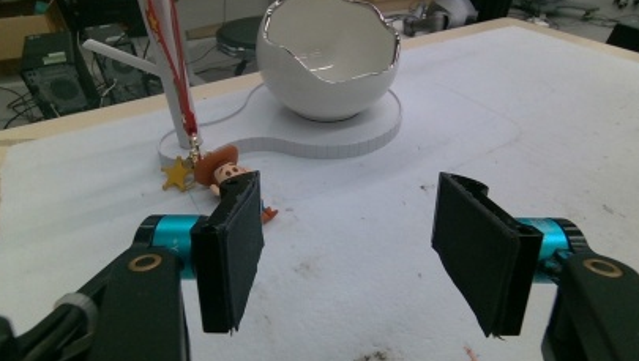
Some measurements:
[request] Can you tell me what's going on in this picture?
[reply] Two black gripper jaws reach over a scuffed white tabletop toward a small hatted figurine with a charm, beside a white stand holding a cracked-eggshell-style bowl.
[request] How far away does the bowl at (328, 59) sit from the point where this was shot? Tell me briefly.
[reply] Around 0.37 m.
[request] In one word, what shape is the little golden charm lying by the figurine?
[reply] Star
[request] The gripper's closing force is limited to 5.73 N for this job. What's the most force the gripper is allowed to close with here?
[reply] The closing force is limited to 5.73 N.
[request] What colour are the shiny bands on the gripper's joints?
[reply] The shiny bands on the gripper are teal blue.
